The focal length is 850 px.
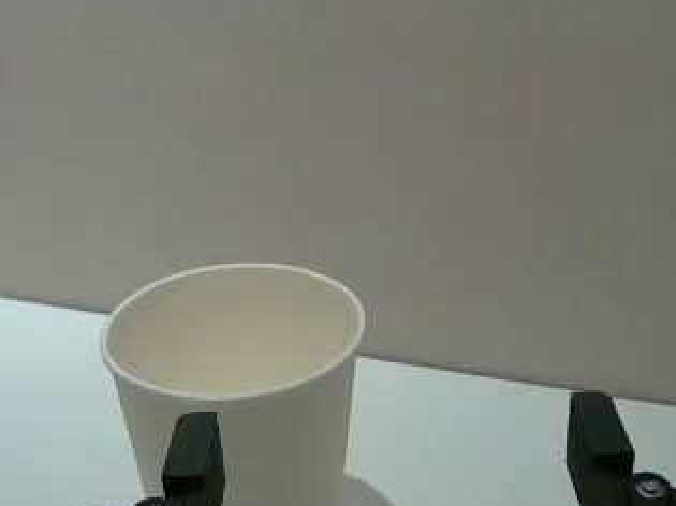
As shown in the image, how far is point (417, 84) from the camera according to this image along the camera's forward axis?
0.396 metres

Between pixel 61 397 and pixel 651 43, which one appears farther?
pixel 61 397

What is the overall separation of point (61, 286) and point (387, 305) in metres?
0.204

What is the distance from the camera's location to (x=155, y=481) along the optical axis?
28.1 cm

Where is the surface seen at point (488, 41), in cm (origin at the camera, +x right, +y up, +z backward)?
(6.8, 9.6, -37.6)

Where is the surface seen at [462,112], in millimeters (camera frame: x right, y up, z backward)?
(59, 67, -395)

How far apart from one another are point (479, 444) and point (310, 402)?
0.162 metres

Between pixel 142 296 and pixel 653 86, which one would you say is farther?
pixel 653 86

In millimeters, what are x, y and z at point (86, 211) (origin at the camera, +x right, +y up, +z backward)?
(-143, 24, -489)

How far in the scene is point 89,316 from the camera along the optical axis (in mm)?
516

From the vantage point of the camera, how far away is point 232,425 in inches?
10.20

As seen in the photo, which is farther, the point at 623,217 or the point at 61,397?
the point at 61,397

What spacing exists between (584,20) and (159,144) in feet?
0.751

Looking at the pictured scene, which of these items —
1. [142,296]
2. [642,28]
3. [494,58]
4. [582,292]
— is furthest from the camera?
[582,292]

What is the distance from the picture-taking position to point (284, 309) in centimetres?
33.3

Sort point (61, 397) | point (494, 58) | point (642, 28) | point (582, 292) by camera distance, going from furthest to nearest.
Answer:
point (61, 397) → point (582, 292) → point (494, 58) → point (642, 28)

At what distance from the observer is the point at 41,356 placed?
47.9cm

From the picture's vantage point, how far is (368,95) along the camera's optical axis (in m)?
0.405

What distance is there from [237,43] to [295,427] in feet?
0.718

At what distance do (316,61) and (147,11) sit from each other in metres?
0.092

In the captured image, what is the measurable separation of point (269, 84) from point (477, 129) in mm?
106

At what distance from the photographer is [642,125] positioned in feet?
1.215

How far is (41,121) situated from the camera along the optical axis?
18.57 inches
